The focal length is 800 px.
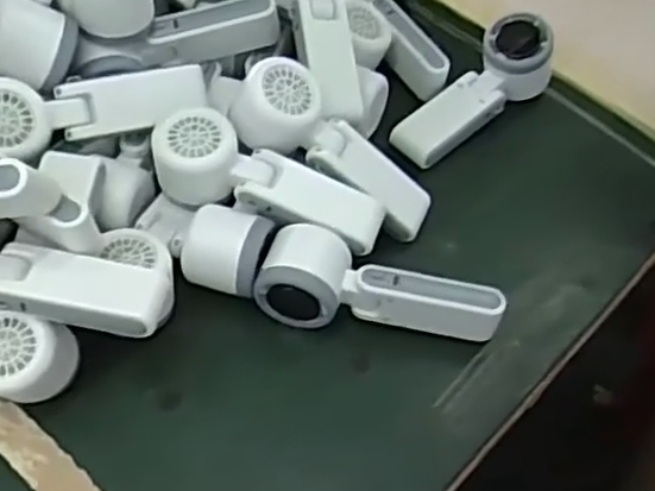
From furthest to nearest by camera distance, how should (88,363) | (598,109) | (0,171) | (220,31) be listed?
1. (598,109)
2. (220,31)
3. (88,363)
4. (0,171)

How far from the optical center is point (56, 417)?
0.523m

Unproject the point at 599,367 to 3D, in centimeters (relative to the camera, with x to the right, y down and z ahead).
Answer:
(46.7, 20.9, 133.8)

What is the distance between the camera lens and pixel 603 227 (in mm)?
645

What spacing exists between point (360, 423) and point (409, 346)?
0.231 feet

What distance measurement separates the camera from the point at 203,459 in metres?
0.514

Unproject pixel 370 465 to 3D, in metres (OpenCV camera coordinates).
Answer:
(0.028, 0.142, 0.507)

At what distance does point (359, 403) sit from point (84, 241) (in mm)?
204

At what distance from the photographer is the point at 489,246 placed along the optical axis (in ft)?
2.020

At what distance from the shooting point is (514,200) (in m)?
0.646

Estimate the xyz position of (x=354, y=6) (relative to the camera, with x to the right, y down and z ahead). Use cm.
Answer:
(2.3, -19.8, 67.6)

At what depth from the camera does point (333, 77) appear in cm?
61.0

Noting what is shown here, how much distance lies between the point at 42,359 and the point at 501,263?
0.330 metres

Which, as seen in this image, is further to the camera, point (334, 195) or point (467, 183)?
point (467, 183)

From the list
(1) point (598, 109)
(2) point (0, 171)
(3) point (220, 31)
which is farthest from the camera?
(1) point (598, 109)

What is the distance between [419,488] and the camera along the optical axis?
49.5 centimetres

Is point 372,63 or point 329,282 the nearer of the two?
point 329,282

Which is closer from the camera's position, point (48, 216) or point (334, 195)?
point (48, 216)

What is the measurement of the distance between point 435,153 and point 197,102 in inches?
7.57

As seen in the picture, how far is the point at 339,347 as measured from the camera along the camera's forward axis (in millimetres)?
558

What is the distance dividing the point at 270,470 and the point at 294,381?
0.063 m

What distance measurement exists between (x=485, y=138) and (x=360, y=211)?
16.1cm

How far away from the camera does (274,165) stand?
1.875 feet
